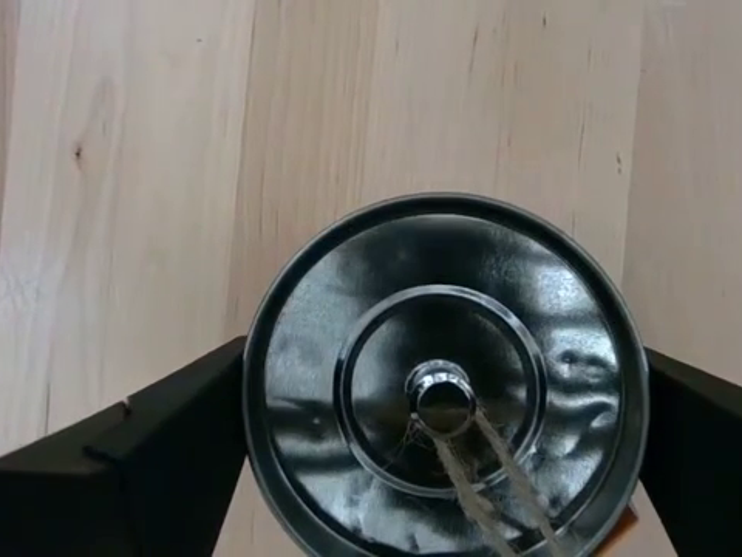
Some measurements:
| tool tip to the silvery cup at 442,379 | 0.9 inches |
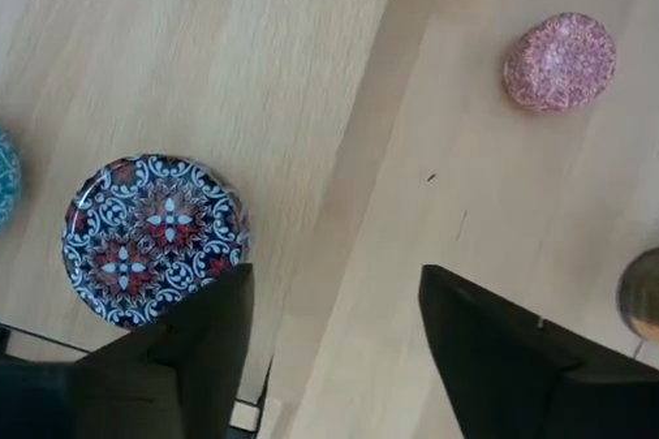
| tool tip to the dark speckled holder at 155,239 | 2.5 inches |
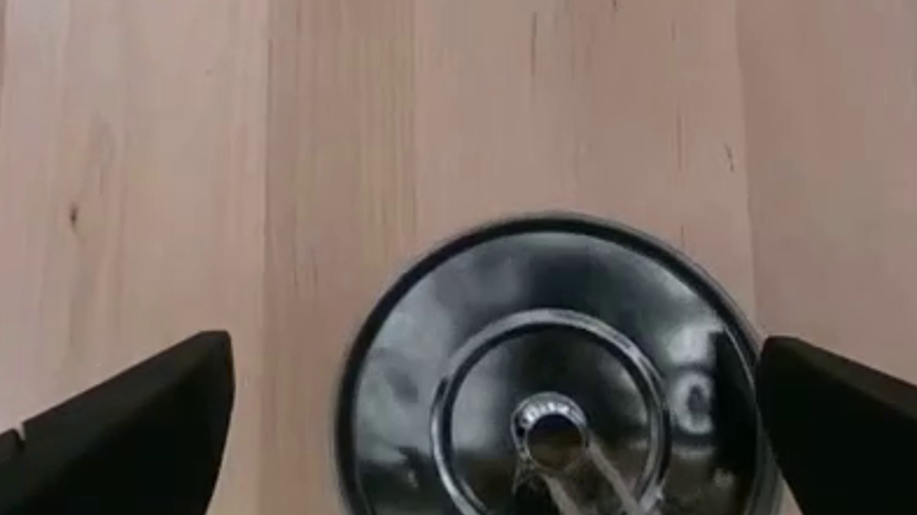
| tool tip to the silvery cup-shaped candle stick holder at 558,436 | 1.1 inches |
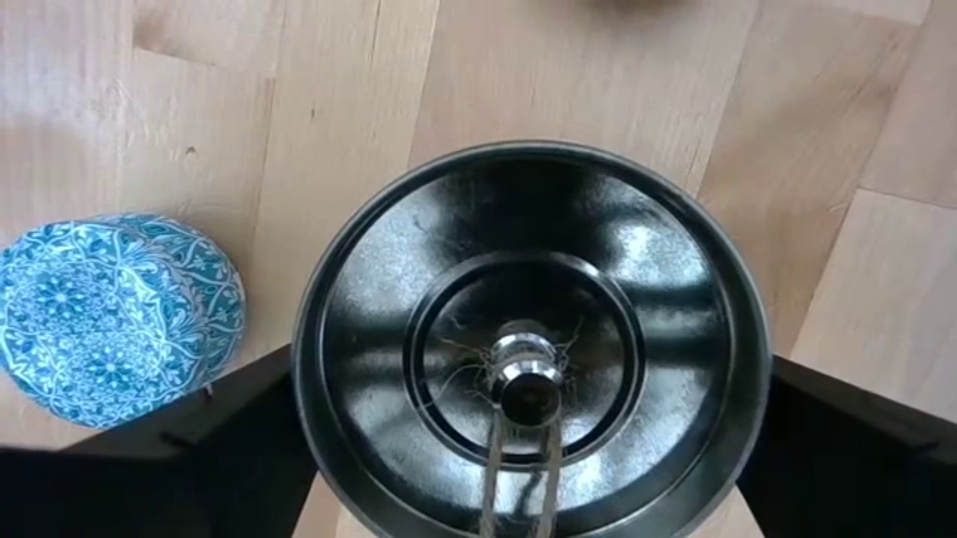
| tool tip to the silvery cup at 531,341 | 1.3 inches |
